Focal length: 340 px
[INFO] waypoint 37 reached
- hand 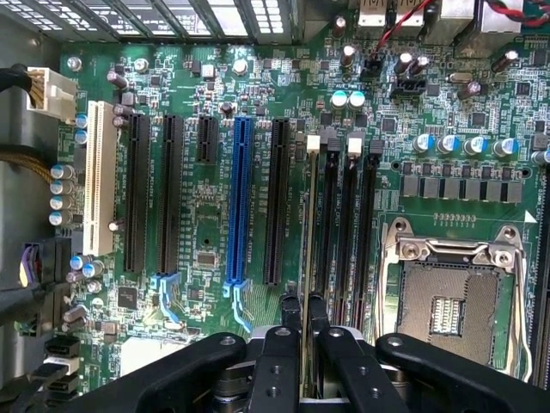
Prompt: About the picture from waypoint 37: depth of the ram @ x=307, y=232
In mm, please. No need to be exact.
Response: 187 millimeters

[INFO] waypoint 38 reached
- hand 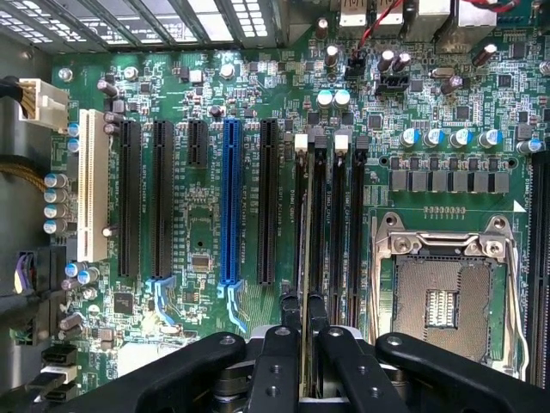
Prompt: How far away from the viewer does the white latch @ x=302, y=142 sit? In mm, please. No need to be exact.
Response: 171 millimeters

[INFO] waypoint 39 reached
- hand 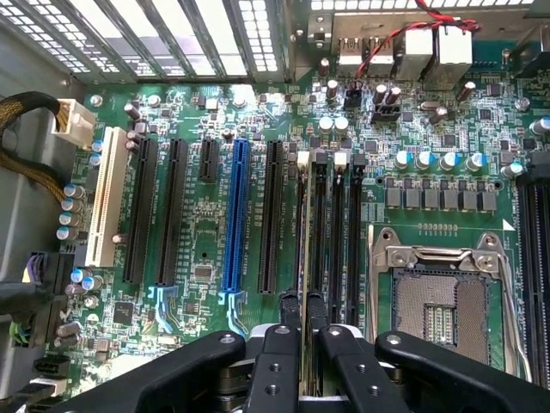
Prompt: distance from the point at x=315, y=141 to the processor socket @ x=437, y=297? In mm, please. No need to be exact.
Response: 113 millimeters

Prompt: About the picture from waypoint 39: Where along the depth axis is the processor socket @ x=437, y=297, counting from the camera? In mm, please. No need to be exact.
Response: 184 millimeters

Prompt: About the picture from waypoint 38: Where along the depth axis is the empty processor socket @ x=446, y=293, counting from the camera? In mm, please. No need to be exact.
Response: 181 millimeters

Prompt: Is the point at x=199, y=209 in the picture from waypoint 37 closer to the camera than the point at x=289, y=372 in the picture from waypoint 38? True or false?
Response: false

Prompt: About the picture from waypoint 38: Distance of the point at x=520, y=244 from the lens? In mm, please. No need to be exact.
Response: 177 millimeters

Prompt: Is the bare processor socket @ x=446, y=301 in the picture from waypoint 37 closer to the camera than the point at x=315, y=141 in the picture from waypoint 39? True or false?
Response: true

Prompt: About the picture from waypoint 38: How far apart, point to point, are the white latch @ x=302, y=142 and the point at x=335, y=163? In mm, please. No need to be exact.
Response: 23 millimeters

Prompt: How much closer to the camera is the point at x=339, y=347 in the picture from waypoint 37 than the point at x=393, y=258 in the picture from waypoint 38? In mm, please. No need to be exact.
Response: 81 millimeters

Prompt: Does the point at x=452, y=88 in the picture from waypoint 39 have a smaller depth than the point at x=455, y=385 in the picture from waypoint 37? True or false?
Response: false

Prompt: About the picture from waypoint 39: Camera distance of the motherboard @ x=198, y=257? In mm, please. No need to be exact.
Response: 205 millimeters

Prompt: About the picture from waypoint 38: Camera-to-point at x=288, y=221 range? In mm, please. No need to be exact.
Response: 190 millimeters

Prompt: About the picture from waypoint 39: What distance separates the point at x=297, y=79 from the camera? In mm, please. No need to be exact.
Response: 217 millimeters

